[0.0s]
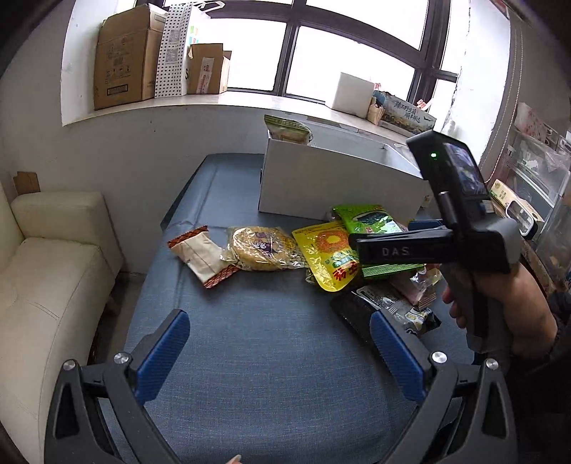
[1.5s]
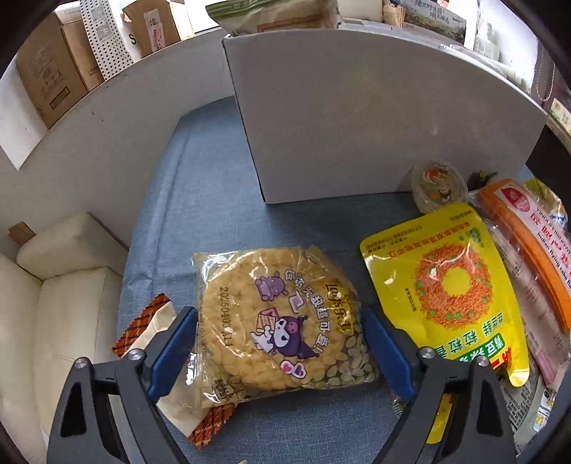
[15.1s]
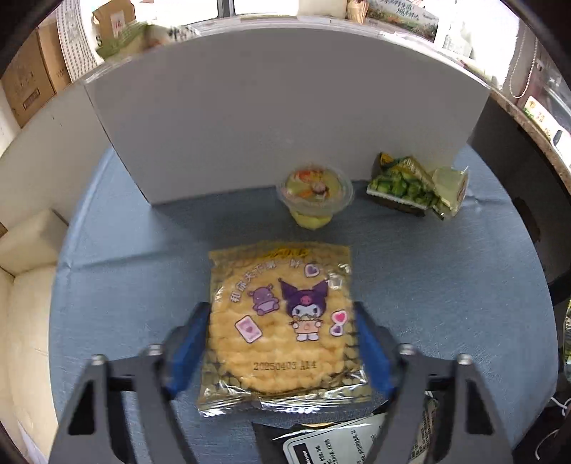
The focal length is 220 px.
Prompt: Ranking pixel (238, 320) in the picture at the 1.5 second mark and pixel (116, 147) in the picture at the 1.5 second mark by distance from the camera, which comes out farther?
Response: It would be pixel (116, 147) in the picture at the 1.5 second mark.

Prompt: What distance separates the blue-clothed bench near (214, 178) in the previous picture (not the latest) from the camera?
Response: About 19.1 cm.

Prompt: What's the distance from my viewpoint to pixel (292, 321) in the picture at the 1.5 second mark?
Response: It's 9.5 cm away.

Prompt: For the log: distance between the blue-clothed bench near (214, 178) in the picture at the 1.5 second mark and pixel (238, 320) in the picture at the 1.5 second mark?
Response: 14.2 cm

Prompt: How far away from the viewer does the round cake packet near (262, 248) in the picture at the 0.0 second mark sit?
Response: Somewhere near 25.4 cm.

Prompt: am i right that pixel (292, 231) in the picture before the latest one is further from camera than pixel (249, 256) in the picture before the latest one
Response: Yes

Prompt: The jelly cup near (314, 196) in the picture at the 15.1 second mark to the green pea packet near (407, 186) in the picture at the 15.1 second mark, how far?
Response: It comes to 7.1 cm.

